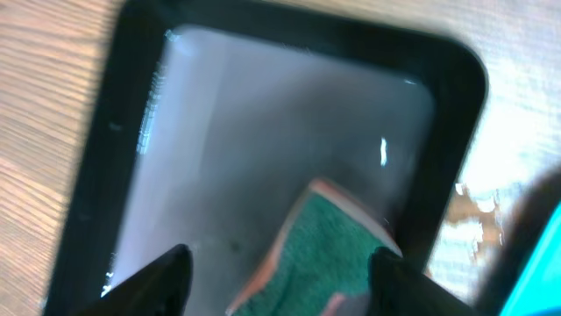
fingertips to the black tray @ (425, 55) under 20 cm?
[a] No
[b] Yes
-> [b] Yes
